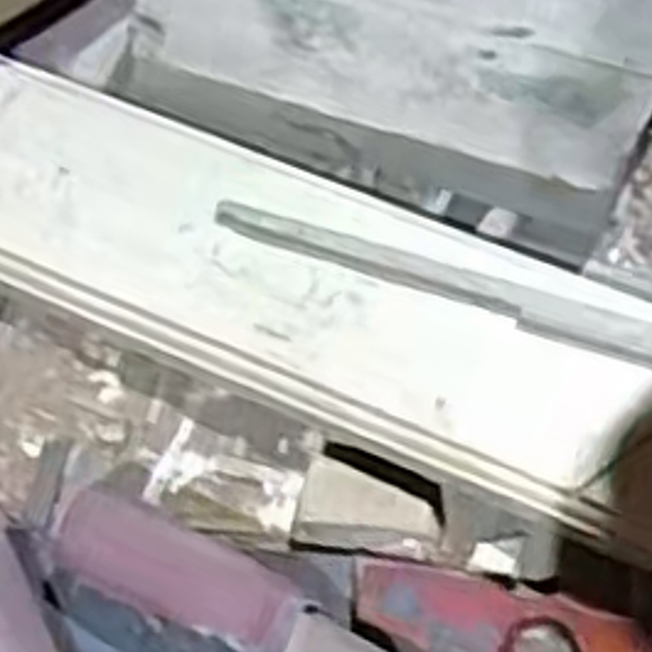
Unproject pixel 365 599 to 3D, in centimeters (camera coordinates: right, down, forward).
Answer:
(1.6, 10.9, 56.9)

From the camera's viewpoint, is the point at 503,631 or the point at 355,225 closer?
the point at 503,631

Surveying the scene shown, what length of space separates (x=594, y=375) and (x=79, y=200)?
0.248 meters

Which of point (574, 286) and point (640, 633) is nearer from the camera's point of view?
point (640, 633)

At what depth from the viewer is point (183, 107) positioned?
70.5 cm

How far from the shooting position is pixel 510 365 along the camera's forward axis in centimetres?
59.1

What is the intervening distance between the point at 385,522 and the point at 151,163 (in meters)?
0.207

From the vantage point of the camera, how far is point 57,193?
67.1cm

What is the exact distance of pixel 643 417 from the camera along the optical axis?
572 mm

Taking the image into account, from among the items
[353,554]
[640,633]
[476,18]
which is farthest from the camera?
[476,18]

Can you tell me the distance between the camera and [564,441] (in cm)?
57.7

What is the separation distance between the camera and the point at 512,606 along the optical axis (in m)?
0.567

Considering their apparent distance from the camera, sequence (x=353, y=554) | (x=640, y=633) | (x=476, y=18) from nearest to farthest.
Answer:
(x=640, y=633) → (x=353, y=554) → (x=476, y=18)

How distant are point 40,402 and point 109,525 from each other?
0.110 metres

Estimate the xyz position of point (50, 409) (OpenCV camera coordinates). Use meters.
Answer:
(-0.122, 0.038, 0.654)

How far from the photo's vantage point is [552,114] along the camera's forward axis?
639 mm

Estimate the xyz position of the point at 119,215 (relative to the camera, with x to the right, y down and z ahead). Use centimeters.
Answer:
(-9.2, -4.9, 66.3)

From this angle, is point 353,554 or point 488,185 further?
point 488,185

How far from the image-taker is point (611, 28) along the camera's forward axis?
0.649m

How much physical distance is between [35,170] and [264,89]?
0.363 feet

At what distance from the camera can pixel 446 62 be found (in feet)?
2.167

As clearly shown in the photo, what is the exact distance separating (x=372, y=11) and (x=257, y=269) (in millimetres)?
138

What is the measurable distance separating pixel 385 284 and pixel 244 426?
0.297 feet
